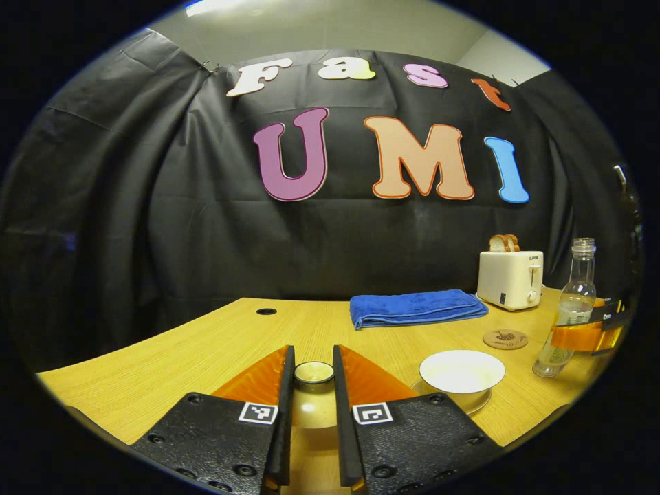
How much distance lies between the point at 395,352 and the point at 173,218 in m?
0.683

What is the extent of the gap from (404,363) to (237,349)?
0.868ft

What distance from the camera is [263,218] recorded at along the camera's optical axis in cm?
68.5

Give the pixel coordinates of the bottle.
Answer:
(567, 309)

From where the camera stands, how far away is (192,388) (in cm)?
16.5

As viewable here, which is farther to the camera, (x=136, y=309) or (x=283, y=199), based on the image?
(x=283, y=199)

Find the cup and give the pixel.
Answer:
[461, 372]

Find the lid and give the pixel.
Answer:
(313, 372)

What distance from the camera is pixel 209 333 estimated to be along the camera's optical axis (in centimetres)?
35.0

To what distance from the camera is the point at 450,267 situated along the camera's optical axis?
24.29 inches

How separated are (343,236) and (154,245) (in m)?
0.568

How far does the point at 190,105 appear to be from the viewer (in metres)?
0.563

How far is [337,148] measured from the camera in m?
0.637

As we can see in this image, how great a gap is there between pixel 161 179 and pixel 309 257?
0.558 meters

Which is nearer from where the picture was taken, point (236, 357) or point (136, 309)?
point (236, 357)

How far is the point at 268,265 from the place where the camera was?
0.698 meters

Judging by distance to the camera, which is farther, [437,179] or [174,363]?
[437,179]

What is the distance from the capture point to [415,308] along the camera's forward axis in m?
0.500

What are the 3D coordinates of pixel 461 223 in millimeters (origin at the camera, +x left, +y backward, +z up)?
(-416, -601, 88)

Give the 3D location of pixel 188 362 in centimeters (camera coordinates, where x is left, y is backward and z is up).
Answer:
(19.8, -22.4, -18.7)
